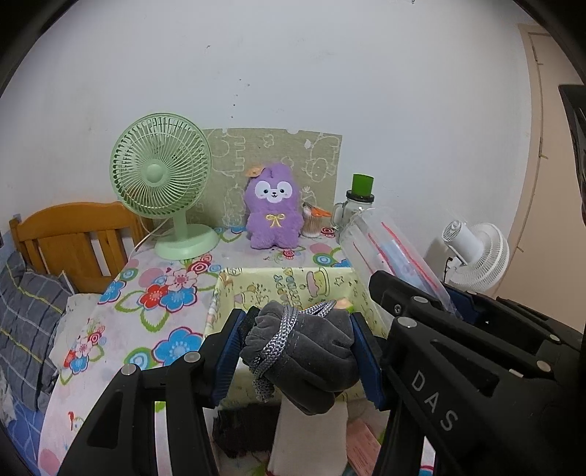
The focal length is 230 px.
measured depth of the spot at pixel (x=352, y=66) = 44.9 cm
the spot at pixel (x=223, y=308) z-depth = 25.5 cm
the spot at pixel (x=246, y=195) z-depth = 54.2 cm
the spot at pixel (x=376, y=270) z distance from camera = 13.7 cm
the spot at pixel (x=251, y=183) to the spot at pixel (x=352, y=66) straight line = 44.9 cm
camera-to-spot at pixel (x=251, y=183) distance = 53.8 cm
